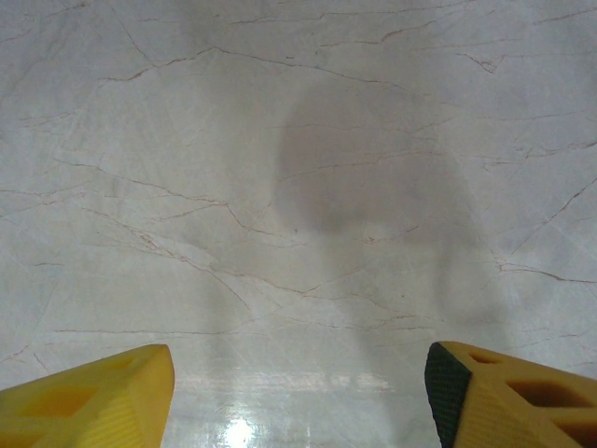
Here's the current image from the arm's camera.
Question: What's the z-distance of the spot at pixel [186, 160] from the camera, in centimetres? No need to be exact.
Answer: 20 cm.

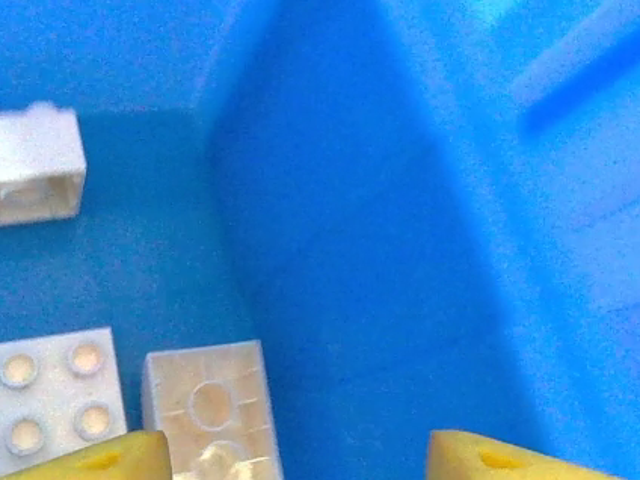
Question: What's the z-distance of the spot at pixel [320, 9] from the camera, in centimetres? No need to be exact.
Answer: 14 cm.

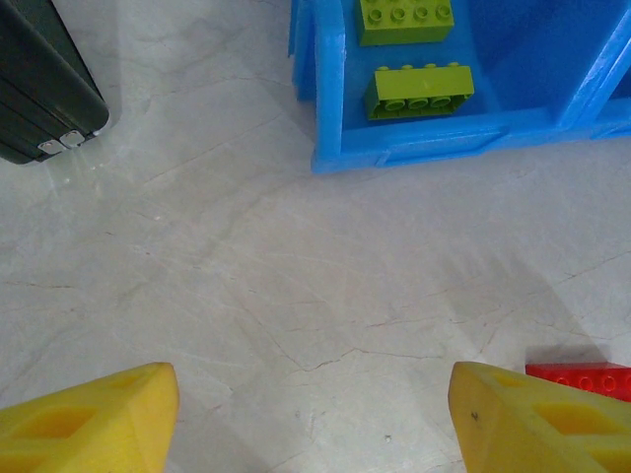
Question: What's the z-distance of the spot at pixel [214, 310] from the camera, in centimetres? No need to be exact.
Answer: 25 cm.

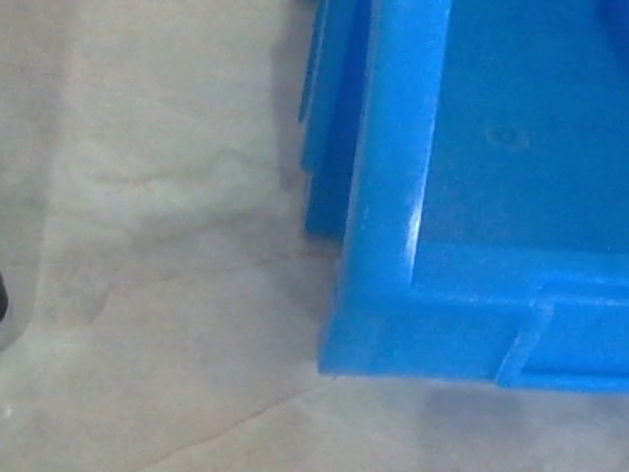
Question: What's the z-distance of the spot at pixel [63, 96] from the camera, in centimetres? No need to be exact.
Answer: 23 cm.

